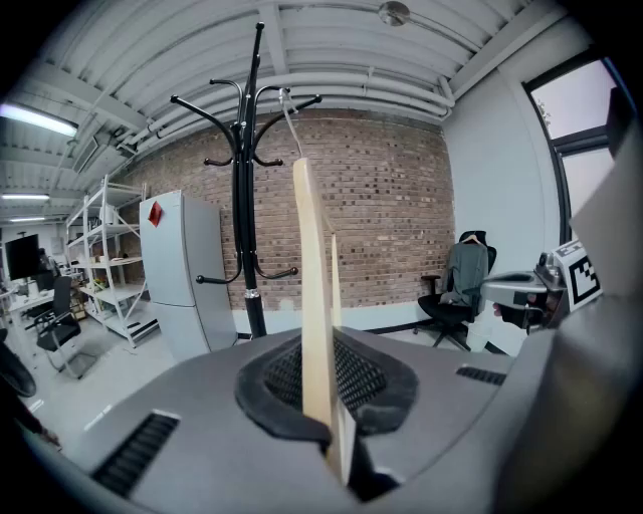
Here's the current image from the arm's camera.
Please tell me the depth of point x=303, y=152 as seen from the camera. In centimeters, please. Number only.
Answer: 137.7
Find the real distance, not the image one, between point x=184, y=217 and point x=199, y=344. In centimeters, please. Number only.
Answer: 102.3
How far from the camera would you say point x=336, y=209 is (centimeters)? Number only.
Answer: 145.7
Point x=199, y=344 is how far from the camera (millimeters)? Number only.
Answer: 947
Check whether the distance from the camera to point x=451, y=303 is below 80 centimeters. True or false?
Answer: False
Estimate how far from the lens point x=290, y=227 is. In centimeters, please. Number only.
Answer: 145.3
